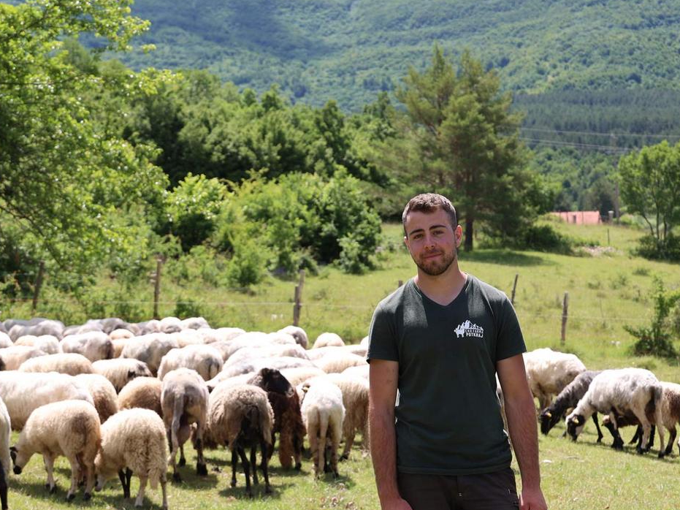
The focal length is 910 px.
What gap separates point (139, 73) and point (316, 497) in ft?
45.3

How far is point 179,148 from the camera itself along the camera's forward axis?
141 feet

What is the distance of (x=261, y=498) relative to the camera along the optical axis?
10.1 meters

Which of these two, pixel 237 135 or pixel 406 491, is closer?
pixel 406 491

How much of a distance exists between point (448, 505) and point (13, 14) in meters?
17.3

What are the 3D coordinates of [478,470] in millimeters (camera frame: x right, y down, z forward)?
(657, 1021, 4282)

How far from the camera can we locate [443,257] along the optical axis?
4409 mm

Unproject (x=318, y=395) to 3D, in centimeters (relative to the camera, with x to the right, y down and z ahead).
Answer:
(-28, 178, 1146)

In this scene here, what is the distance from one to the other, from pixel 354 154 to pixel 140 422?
46894 millimetres

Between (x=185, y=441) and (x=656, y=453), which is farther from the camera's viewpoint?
(x=656, y=453)

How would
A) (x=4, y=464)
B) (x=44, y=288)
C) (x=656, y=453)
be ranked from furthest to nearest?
(x=44, y=288) > (x=656, y=453) > (x=4, y=464)

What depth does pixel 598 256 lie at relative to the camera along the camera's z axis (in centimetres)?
5020

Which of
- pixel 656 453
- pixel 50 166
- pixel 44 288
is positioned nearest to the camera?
pixel 656 453

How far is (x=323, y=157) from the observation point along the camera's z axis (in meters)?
52.0

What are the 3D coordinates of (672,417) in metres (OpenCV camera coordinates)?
(5.06, 2.48, 13.76)

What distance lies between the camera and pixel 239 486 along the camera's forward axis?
1073 cm

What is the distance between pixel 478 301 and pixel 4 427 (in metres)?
5.91

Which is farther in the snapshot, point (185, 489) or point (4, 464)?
point (185, 489)

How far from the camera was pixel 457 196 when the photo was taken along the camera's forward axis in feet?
161

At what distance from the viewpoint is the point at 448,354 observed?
4.29 m

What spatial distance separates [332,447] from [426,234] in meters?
7.43

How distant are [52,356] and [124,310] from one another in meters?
10.2

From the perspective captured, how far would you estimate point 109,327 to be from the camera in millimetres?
19534
